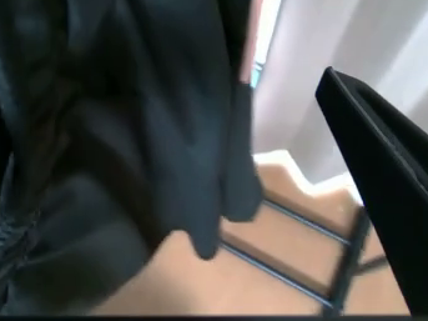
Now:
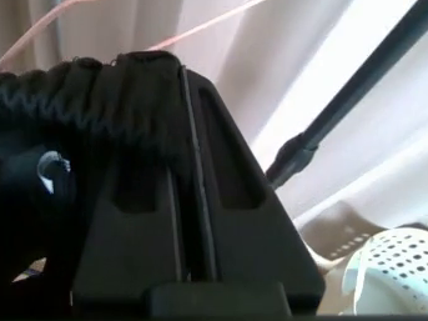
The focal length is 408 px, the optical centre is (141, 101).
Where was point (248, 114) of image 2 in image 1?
out of view
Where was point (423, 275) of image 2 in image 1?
out of view
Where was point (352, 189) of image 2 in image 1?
out of view
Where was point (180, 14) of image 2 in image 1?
out of view
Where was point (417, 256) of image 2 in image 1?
out of view
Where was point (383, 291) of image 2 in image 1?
out of view
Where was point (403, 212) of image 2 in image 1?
out of view
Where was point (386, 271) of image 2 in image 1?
out of view
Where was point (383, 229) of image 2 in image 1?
out of view
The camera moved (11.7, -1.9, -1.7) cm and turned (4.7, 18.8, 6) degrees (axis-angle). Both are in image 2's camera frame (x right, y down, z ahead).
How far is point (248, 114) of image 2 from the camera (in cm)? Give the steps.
In image 1: out of view, so can't triangulate
Depth by eye ≈ 76.2 cm
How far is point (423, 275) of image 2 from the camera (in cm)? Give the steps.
In image 1: out of view, so can't triangulate
Depth by eye ≈ 105.7 cm
